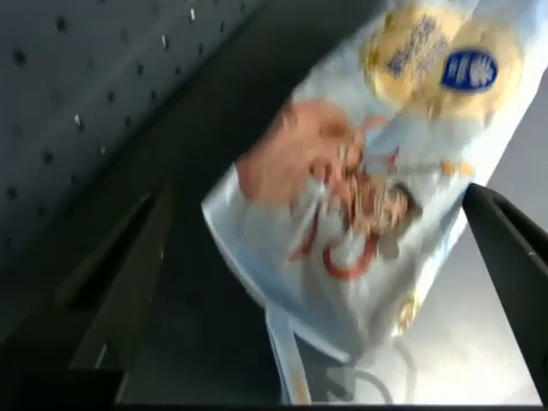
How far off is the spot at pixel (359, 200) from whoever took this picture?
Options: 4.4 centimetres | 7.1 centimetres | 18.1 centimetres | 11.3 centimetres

11.3 centimetres

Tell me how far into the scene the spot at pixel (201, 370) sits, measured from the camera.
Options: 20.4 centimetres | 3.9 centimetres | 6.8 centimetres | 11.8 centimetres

20.4 centimetres

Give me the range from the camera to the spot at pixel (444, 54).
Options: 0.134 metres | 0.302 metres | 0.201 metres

0.134 metres

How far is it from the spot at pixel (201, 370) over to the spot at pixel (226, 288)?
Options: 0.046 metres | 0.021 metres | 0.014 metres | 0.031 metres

0.046 metres

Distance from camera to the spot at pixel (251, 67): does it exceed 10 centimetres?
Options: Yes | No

Yes

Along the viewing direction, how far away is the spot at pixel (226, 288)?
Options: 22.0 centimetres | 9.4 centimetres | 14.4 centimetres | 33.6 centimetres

22.0 centimetres

